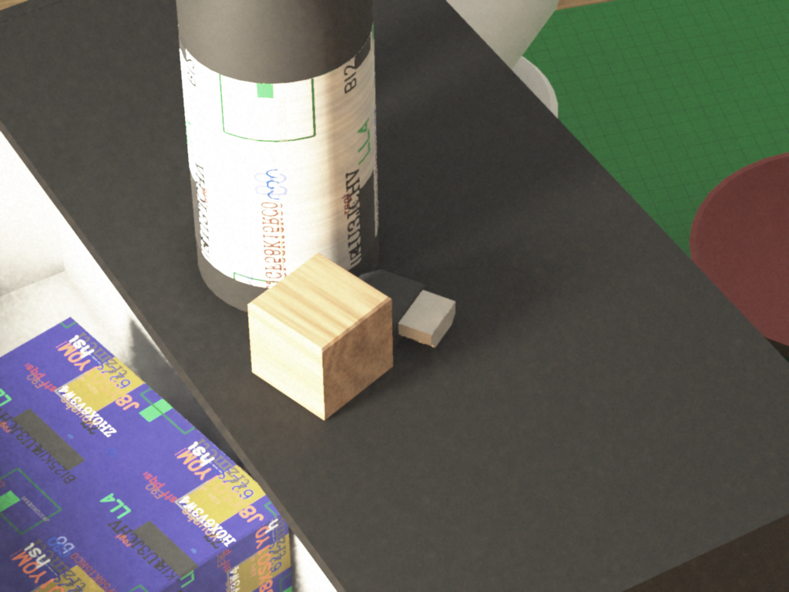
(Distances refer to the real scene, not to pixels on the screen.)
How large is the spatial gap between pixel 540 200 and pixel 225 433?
0.164 m

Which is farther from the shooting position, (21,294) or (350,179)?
(21,294)

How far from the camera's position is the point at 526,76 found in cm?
154.5

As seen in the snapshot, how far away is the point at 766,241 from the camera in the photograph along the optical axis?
148.8 cm

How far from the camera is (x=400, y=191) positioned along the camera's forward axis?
111.9 cm

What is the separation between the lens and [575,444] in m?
1.024

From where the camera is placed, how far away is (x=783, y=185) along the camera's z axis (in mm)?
1493

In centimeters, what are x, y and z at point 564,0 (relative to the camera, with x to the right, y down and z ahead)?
(17.8, -31.0, 307.7)

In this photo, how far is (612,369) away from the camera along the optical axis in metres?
1.050

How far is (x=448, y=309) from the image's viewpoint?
3.469 ft

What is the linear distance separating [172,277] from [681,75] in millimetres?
576

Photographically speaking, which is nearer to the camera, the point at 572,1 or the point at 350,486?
the point at 350,486

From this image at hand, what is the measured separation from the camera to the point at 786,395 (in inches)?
40.91

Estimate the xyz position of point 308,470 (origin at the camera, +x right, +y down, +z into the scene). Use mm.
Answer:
(-30, 60, 1017)

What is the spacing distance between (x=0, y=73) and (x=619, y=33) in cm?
53.6

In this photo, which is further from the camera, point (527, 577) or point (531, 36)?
point (531, 36)

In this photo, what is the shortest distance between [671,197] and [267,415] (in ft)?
1.757
